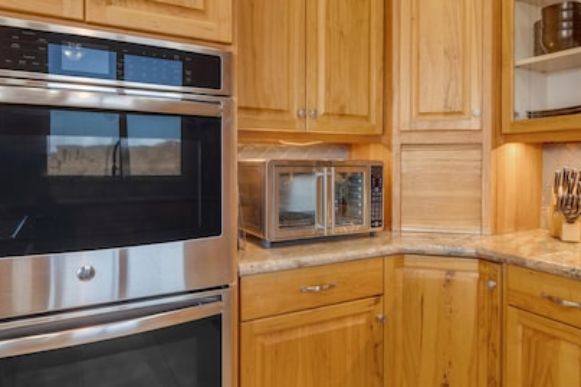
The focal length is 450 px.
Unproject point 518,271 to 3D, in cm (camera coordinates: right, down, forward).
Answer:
(80, 27, 152)

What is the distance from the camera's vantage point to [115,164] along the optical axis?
1.21 metres

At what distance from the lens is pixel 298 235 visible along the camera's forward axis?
1741 mm

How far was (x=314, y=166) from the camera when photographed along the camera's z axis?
1.75 m

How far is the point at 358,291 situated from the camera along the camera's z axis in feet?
5.52

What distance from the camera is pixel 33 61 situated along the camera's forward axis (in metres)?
1.12

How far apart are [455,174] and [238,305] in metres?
1.11

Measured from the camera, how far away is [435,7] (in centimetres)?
191

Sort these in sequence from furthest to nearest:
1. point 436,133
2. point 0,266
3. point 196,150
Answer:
1. point 436,133
2. point 196,150
3. point 0,266

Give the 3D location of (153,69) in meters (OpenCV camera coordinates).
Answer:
(-0.37, -0.34, 1.25)

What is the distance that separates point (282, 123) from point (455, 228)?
35.3 inches

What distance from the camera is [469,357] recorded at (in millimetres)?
1699

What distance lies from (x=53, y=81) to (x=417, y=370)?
1590mm

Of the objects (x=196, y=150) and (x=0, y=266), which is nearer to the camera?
(x=0, y=266)

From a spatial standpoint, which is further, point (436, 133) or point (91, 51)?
point (436, 133)

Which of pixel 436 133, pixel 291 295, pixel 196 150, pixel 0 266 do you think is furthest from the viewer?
pixel 436 133

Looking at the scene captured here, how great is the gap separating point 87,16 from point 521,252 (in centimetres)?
156

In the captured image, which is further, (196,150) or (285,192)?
(285,192)

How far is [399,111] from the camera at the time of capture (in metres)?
1.99

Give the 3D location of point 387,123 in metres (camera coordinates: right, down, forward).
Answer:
(0.46, -0.33, 2.04)

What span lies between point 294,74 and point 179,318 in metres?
1.08

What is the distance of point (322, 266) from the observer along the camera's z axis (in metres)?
1.61

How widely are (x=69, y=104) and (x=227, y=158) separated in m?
0.43
